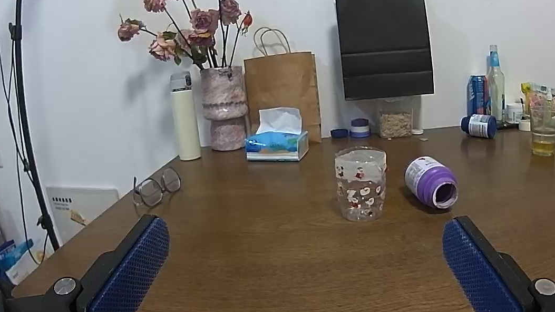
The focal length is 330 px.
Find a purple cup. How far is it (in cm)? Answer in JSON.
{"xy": [431, 182], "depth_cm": 43.0}
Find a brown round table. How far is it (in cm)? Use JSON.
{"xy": [254, 262], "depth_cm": 35.5}
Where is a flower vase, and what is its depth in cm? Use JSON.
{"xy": [223, 109], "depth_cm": 89.0}
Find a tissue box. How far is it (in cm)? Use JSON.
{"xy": [276, 144], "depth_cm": 76.4}
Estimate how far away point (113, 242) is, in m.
0.392
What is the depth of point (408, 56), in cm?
84.6
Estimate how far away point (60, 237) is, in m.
1.111
